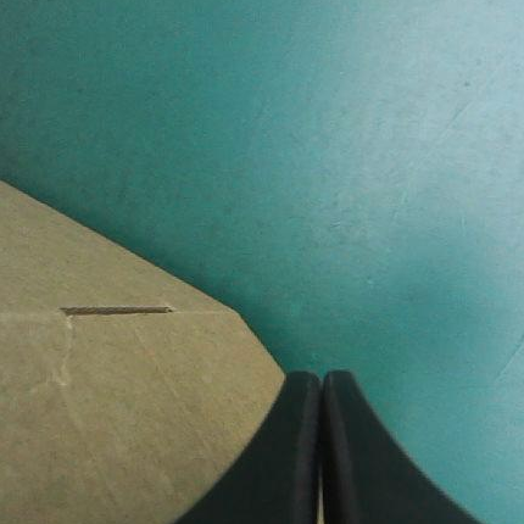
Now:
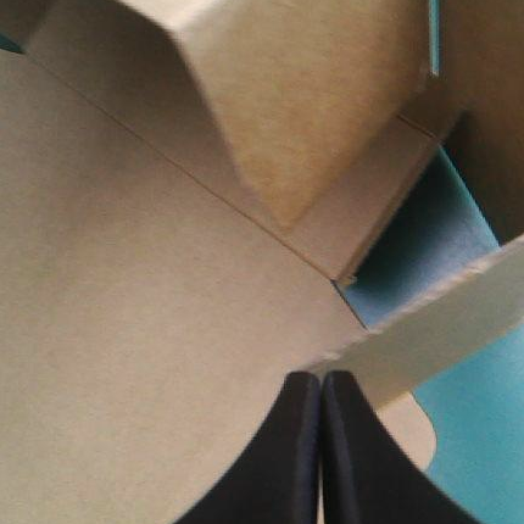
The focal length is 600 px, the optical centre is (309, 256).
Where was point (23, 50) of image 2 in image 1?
out of view
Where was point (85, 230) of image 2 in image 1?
out of view
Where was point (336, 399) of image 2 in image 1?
on the gripper
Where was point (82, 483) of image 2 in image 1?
out of view
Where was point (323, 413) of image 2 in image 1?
on the gripper
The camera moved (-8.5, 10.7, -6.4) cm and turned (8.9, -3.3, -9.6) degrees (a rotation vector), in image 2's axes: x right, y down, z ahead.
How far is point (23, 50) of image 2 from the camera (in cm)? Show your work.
In image 1: out of view, so can't triangulate
Depth ≈ 42.1 cm
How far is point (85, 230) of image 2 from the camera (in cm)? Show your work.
In image 1: out of view, so can't triangulate
Depth ≈ 39.1 cm
